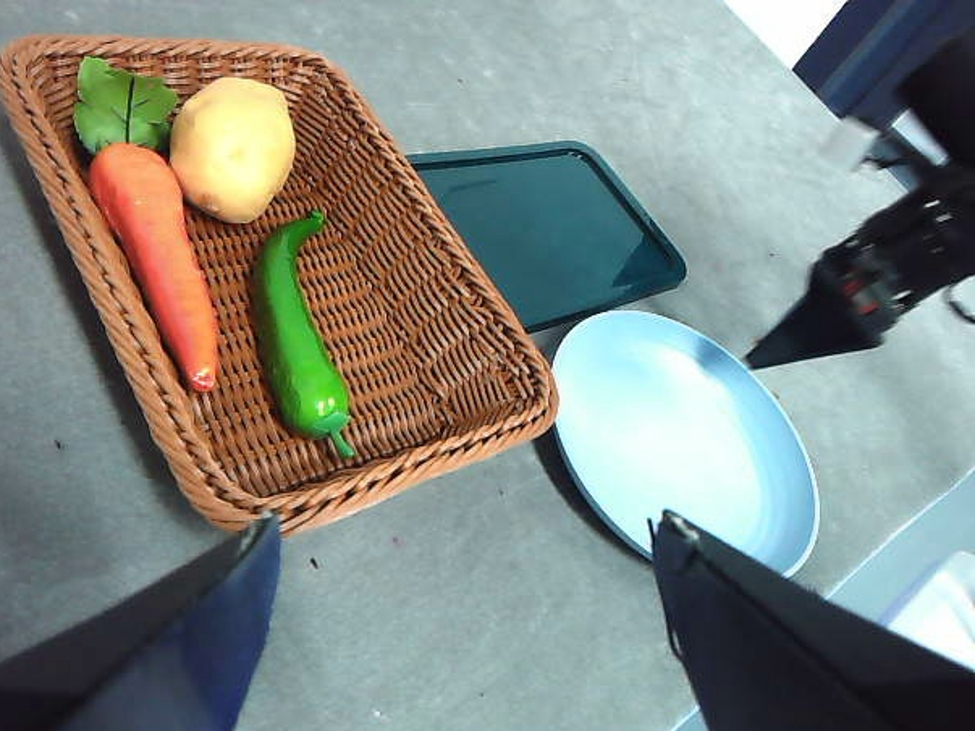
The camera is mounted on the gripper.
Seen in this image, does the gripper lie left or right of the carrot?
Answer:
Right.
To place the carrot at the wicker basket at 448,379, which direction across the image would it travel, left or right?
Answer:
Right.
Should the gripper move up or down in the image if it needs to get away from the carrot?
Answer:
Down.
The green pepper stays where it is. Does the carrot need to be moved left or right to reach it?
Answer:
Right.
Is a 8.6cm forward movement of the gripper going to overshoot the green pepper with the fingertips?
Answer:
No.
To get to the wicker basket at 448,379, does the carrot need to travel up or down in the frame?
Answer:
Down.
To put the green pepper at the carrot, which way in the frame must it move? Answer with up or down.
Answer:
Up.
